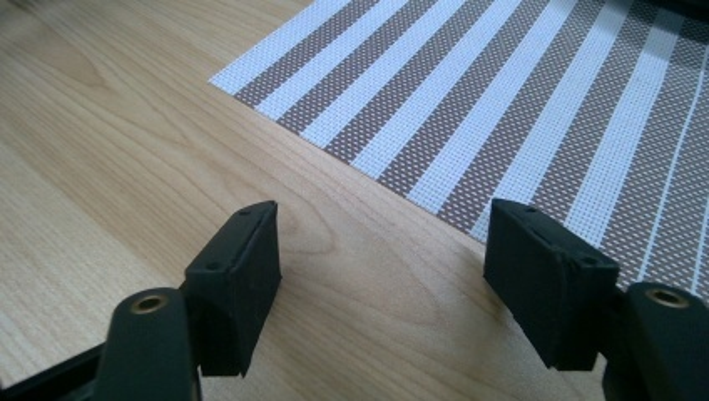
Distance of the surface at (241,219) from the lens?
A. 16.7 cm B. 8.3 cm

B

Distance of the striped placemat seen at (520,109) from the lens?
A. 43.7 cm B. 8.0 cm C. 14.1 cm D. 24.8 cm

C

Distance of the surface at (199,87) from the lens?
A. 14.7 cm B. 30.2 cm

A

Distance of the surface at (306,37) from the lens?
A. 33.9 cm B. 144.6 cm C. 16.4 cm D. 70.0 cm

C

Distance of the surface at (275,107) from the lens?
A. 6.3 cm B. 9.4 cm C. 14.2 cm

C

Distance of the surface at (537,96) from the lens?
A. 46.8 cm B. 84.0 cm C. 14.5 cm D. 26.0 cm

C

